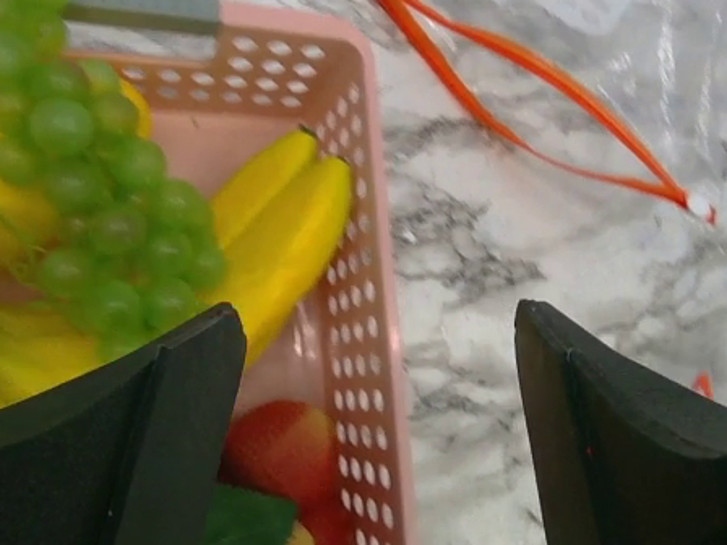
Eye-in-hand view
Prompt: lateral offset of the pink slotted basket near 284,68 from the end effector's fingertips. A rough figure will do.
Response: left by 2 inches

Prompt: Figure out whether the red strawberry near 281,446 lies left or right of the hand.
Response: left

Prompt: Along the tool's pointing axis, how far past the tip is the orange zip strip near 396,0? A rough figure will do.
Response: roughly 11 inches

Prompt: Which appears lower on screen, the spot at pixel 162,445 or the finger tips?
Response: the spot at pixel 162,445

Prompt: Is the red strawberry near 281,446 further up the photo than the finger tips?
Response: no

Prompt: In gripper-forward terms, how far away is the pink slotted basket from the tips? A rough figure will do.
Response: roughly 6 inches

